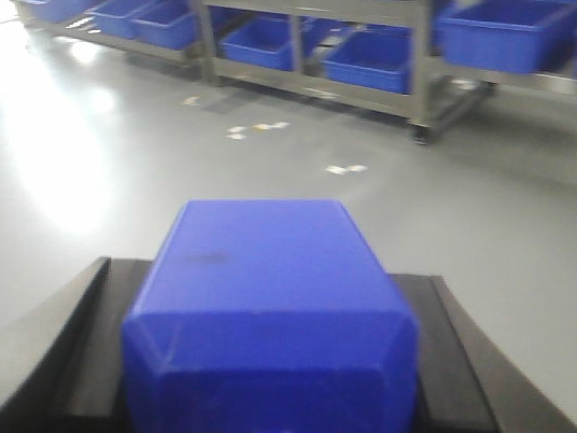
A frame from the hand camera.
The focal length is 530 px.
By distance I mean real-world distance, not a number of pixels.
Q1. Distance of the spot at (245, 30) relative to the spot at (481, 409)? A rough figure will do. Answer in a sentence.
A1. The vector from the spot at (481, 409) to the spot at (245, 30) has a length of 10 feet.

Q2. Distance of the spot at (473, 123) relative to the spot at (223, 418)? A rough figure will do. Answer in a sentence.
A2. The vector from the spot at (223, 418) to the spot at (473, 123) has a length of 8 feet.

Q3. Distance of the spot at (117, 198) relative to the spot at (455, 359)? A rough figure will do. Answer in a sentence.
A3. The vector from the spot at (455, 359) to the spot at (117, 198) has a length of 7 feet.

Q4. distance from camera to the spot at (473, 123)? A rough figure will do. Answer in a sentence.
A4. From the lens, the spot at (473, 123) is about 8 feet away.

Q5. How far is the spot at (245, 30) from where the picture was taken? A rough figure will do. Answer in a sentence.
A5. Relative to the camera, the spot at (245, 30) sits at a depth of 10 feet.

Q6. How far back from the lens is the spot at (465, 136)? A rough figure will do. Answer in a sentence.
A6. Looking through the camera, the spot at (465, 136) is about 8 feet away.

Q7. Compare the spot at (117, 198) with the spot at (481, 409): which one is closer to the camera? Answer in a sentence.
A7. Of the spot at (117, 198) and the spot at (481, 409), the shallower in depth is the spot at (481, 409).

